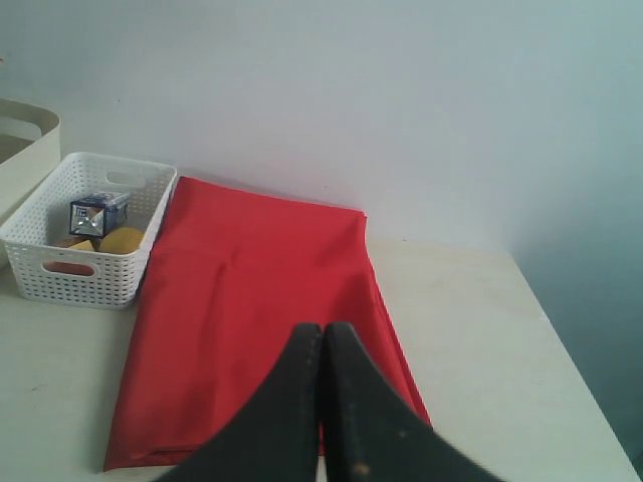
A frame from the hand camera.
Could you estimate how far the cloth seen at (x=260, y=301) is from the camera? Use inches. Just the number.
24.8
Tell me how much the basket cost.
Can't tell from the photo
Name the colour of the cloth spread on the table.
The cloth is red.
is the spot at pixel (x=631, y=299) behind the spot at pixel (x=253, y=332) depth-wise
Reply YES or NO.
YES
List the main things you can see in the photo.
A cloth, a basket holding a few items, part of a pale container, and a dark gripper
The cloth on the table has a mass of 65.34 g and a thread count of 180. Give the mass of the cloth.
65.34 g
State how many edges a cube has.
A cube has 12 edges.
